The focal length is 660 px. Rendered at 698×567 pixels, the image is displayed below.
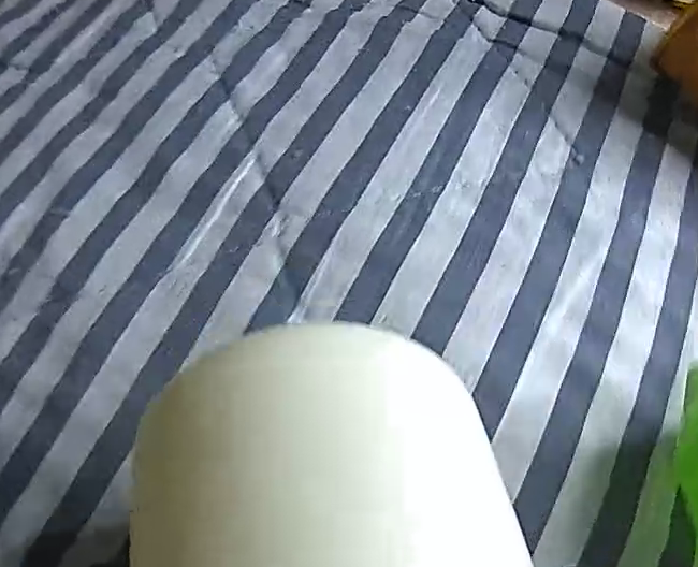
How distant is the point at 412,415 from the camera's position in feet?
0.354

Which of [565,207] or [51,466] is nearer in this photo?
[51,466]

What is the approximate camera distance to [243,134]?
230mm

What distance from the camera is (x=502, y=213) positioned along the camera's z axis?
21.0cm

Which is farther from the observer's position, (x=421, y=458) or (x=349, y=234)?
(x=349, y=234)

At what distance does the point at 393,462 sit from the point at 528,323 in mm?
104

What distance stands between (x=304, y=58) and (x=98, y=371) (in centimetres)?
14.3

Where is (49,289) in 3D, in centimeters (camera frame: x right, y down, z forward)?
(-9.5, -0.1, 19.8)

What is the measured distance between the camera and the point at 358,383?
0.359 ft

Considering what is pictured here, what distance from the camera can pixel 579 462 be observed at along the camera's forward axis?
169 millimetres

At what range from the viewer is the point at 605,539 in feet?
0.516

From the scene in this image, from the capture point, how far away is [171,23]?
26.6cm

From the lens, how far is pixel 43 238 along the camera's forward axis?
20.9 centimetres

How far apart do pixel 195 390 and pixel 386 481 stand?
37 millimetres

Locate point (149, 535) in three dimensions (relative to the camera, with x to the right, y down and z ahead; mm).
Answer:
(-33, 40, 98)

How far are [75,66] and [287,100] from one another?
0.097 metres

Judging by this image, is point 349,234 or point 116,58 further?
point 116,58

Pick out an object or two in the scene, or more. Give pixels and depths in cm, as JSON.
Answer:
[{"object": "striped bed quilt", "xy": [14, 170], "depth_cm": 22.5}]
